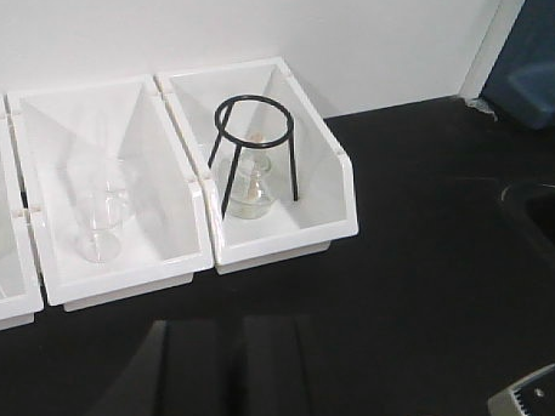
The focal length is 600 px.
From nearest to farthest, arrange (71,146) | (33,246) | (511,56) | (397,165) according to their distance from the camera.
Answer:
(33,246), (71,146), (397,165), (511,56)

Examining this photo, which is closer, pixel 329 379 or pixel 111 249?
pixel 329 379

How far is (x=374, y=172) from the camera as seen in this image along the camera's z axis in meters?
0.77

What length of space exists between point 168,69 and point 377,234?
30.4 centimetres

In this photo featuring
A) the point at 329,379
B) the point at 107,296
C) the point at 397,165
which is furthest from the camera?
the point at 397,165

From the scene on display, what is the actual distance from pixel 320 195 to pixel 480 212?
22.2 centimetres

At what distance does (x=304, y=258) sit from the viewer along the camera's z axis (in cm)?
66.2

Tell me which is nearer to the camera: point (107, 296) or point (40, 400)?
point (40, 400)

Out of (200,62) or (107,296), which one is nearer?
(107,296)

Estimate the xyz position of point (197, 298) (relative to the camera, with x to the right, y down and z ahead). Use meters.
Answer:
(-0.081, 0.093, 0.606)

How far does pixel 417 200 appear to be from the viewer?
749mm

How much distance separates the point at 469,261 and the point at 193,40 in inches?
15.50

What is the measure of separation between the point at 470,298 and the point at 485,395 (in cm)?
11.1

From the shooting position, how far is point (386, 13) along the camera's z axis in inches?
29.22

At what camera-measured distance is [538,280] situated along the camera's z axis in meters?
0.69

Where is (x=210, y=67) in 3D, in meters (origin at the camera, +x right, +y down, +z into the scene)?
(-0.077, -0.163, 0.692)

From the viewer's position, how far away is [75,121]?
2.141 feet

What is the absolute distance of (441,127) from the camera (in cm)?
85.1

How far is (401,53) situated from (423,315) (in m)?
0.36

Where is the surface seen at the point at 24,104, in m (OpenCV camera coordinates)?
(-0.263, -0.108, 0.610)

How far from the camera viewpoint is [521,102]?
84.9 cm

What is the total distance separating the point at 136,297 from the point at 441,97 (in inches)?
21.54

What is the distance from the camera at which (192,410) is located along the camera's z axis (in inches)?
3.37
